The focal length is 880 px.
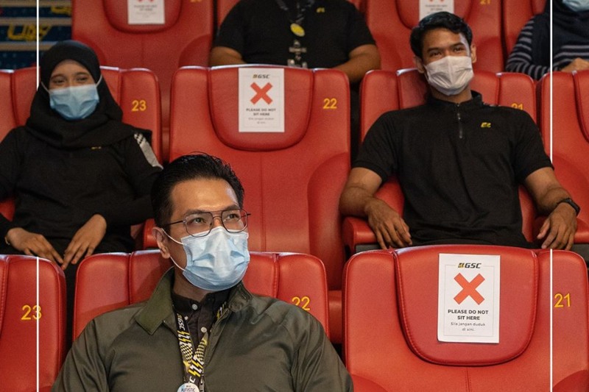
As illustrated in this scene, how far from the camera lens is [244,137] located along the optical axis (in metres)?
2.43

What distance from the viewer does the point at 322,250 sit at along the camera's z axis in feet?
7.77

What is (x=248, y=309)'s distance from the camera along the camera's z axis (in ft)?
5.26

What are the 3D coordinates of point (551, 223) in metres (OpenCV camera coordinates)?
(0.62, 0.07, 2.13)

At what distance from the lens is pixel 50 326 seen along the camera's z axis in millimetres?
1693

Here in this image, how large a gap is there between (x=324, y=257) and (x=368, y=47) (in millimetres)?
945

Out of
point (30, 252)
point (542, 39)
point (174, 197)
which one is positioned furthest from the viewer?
point (542, 39)

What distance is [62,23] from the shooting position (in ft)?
11.7

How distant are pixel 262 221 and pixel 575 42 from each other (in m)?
1.41

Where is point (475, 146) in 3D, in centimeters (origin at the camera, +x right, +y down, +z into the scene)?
(49, -13, 240)

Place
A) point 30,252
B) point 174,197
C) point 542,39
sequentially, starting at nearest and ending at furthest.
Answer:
point 174,197 → point 30,252 → point 542,39

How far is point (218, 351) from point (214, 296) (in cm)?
11

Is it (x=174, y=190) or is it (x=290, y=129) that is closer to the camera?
(x=174, y=190)

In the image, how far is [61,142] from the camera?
2398 mm

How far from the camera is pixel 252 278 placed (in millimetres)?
1721

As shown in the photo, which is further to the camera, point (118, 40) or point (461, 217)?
point (118, 40)

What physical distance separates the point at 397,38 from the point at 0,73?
4.69 feet

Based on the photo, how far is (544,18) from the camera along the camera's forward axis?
3096 millimetres

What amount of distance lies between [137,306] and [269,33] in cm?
162

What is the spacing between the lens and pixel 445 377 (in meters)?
1.69

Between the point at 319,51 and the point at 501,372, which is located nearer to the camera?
the point at 501,372

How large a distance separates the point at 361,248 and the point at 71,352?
2.71 feet

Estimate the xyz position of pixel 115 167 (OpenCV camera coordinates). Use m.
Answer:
(-0.48, -0.08, 2.39)
